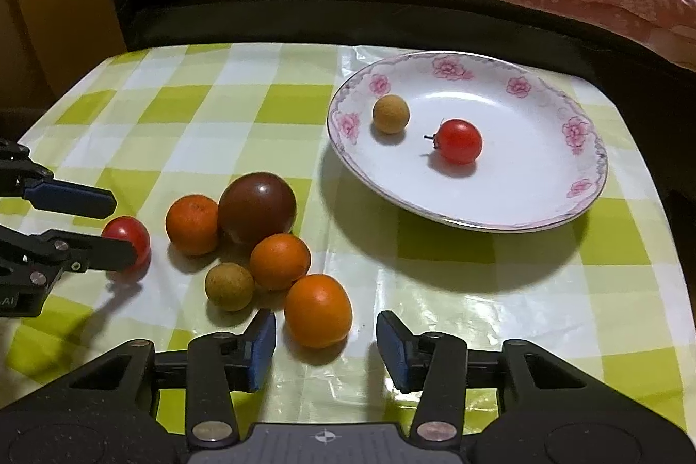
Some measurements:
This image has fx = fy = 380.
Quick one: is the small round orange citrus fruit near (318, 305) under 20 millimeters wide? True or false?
False
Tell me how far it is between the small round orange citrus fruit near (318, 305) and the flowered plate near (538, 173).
167 millimeters
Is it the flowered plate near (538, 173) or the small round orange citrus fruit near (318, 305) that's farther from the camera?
The flowered plate
